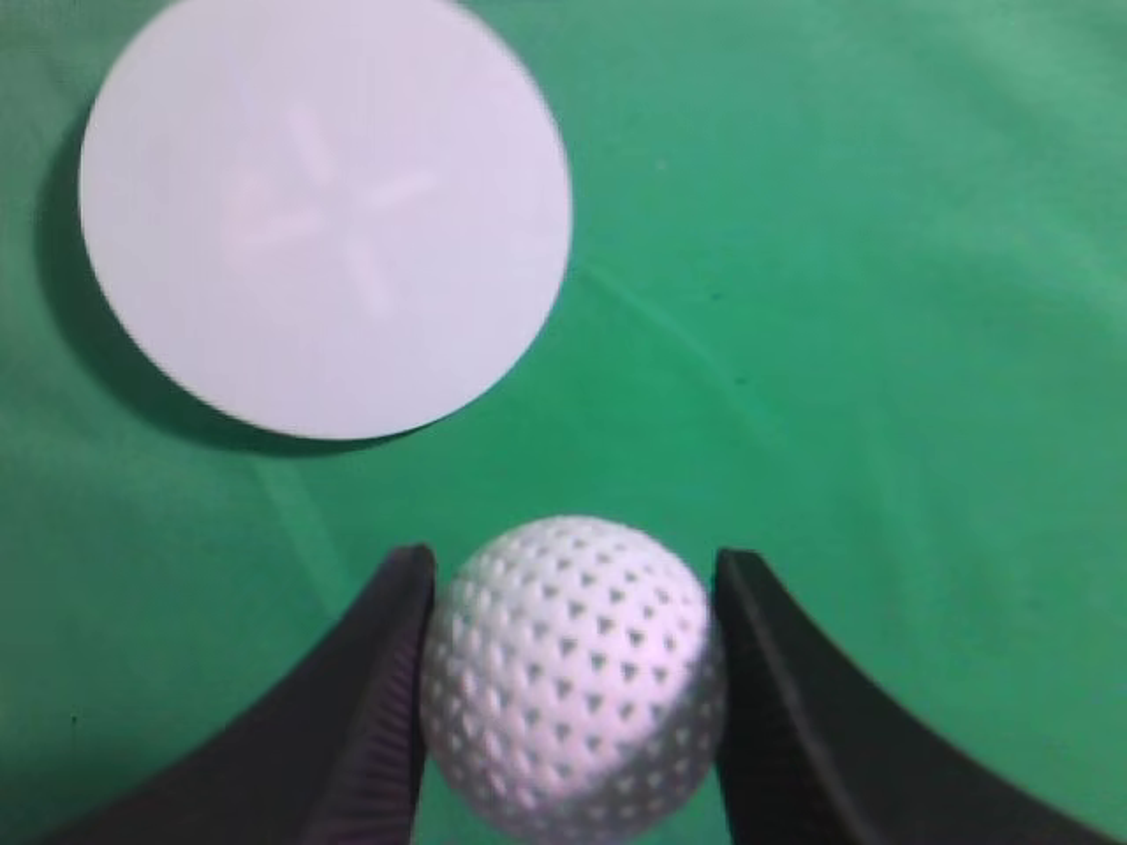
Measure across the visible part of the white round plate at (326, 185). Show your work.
True size: about 12.1 cm
Edge pixels: (81, 220), (571, 220)
Apparent size = 571 - 81 = 490 px
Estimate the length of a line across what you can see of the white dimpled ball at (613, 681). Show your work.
True size: about 3.5 cm
Edge pixels: (421, 681), (724, 681)
Apparent size = 724 - 421 = 303 px
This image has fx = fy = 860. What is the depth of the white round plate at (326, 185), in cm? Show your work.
Distance from the camera = focal length * true size / apparent size = 860 * 12.1 / 490 = 21.2 cm
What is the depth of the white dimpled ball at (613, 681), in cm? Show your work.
Distance from the camera = focal length * true size / apparent size = 860 * 3.5 / 303 = 9.9 cm
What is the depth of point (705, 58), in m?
0.23
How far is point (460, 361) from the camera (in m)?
0.23
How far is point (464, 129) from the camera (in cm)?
22.5
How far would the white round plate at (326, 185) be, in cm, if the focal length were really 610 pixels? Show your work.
Distance from the camera = focal length * true size / apparent size = 610 * 12.1 / 490 = 15.1 cm
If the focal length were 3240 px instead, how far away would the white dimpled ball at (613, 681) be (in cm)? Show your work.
Distance from the camera = focal length * true size / apparent size = 3240 * 3.5 / 303 = 37.4 cm
